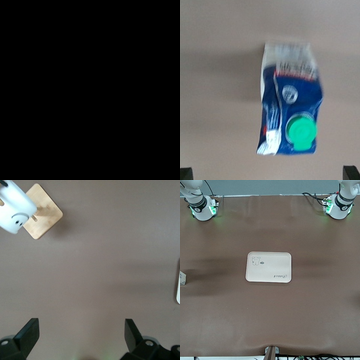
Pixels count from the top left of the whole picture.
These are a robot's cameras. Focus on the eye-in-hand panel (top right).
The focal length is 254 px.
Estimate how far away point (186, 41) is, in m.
0.414
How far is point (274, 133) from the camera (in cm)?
25.7
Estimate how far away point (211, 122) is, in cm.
47.6
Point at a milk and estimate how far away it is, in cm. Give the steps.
Pixel: (290, 110)
Edge pixels: (261, 98), (322, 101)
Span in the image = √((322 − 261)² + (101 − 98)²) = 61 px
Real span ≈ 6.3 cm
Distance from the camera = focal length × real span ÷ span in the image = 254 × 6.3 ÷ 61 = 26.2 cm
